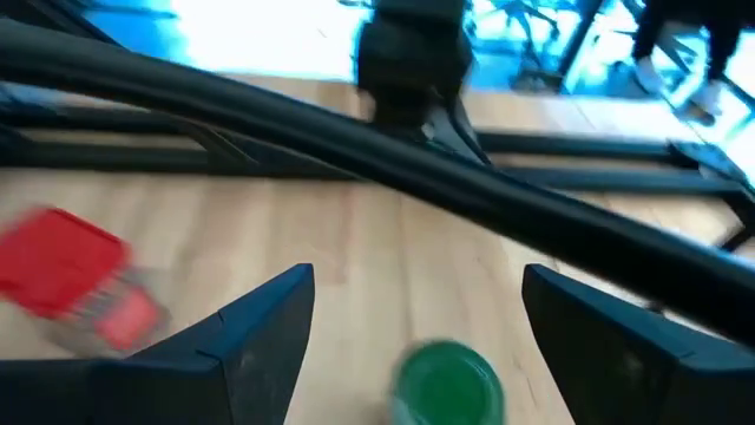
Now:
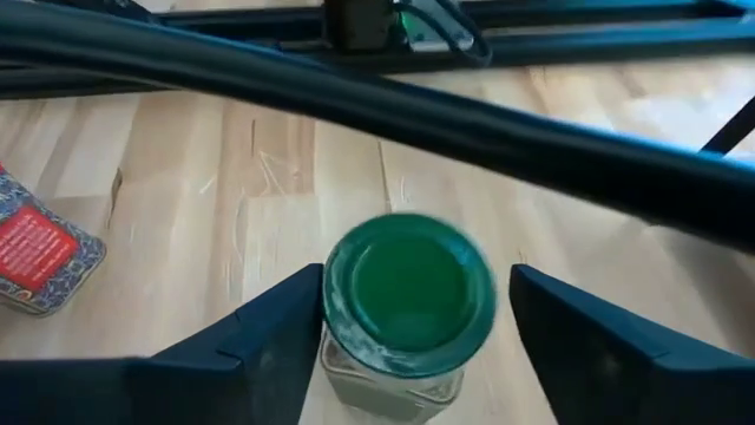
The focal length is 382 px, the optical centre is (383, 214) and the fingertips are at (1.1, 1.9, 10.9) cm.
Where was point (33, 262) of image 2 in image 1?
[124, 327]
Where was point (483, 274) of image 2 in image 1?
[501, 395]
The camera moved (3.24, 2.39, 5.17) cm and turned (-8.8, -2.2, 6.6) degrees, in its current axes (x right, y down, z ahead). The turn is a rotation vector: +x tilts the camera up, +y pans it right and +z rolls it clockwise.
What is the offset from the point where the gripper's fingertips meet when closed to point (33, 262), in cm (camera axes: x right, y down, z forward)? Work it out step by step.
Same point in image 1: (124, 327)
Lens distortion: small
Corrected for the turn = (124, 327) rotated by (8.8, 2.2, -6.6) degrees = (164, 290)
Parallax in x = 164 - 33 = 131 px
Pixels from centre = 164 - 383 = -219 px
Depth = (focal length × move right - pixels from centre × move ahead) / parallax = (382 × 3.24 - (-219) × 5.17) / 131 = (1237.68 - (-1132.23)) / 131 = 2369.91 / 131 = 18.1 cm
Right of the camera ≈ -16.8 cm
Down from the camera ≈ 2.3 cm
From the fingertips = (right, down, depth) - fingertips = (-16.8, 2.3, 18.1) - (1.1, 1.9, 10.9) = (-17.9, 0.4, 7.2) cm
If I closed now, would that point be between the fingertips? no
